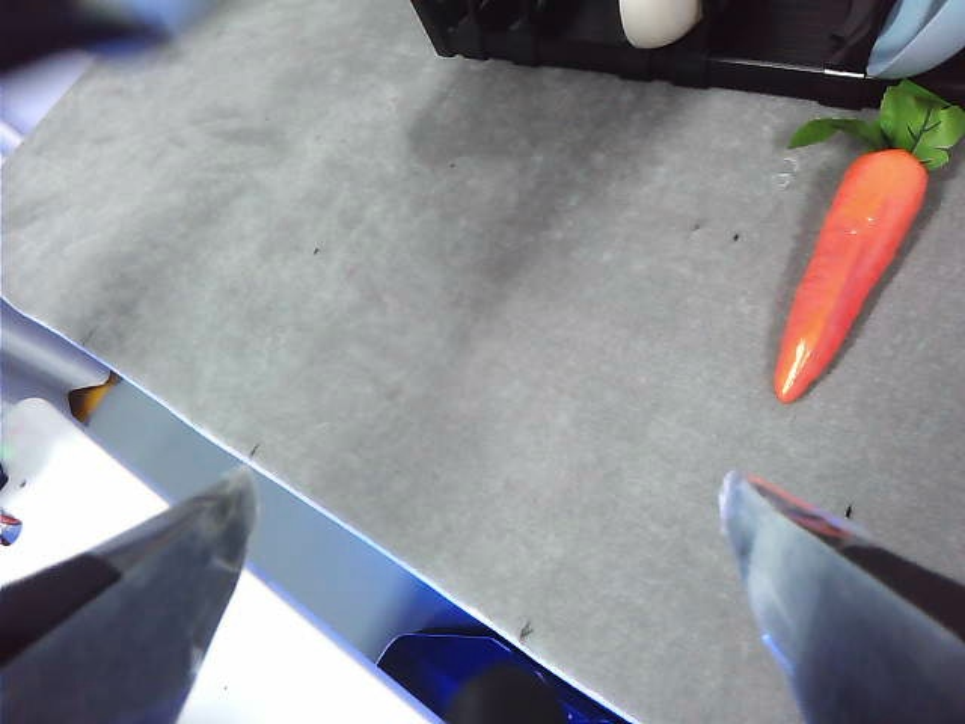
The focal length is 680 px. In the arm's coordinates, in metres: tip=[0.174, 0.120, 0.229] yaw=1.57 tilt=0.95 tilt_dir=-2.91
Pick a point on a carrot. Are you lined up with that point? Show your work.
Carrot: pixel (876, 207)
Spot straight below the gripper: (635, 656)
Offset right in the image ≈ 0.143 m
Offset up in the image ≈ 0.193 m
Image right, in the arm's axes = (cos(yaw), sin(yaw)) = (cos(1.57), sin(1.57)) = (0.001, 1.000)
Image up, in the arm's axes = (-sin(yaw), cos(yaw)) = (-1.000, 0.001)
Move = offset right * image right + offset up * image up = 0.143 * (0.001, 1.000) + 0.193 * (-1.000, 0.001) = (-0.193, 0.143) m
Target = tip + move = (0.174, 0.120) + (-0.193, 0.143) = (-0.019, 0.263) m
Length of the move = sqrt((-0.193)^2 + 0.143^2) = 0.240 m
Lined up (within 0.02 m)? 0.240 >= 0.02, so no
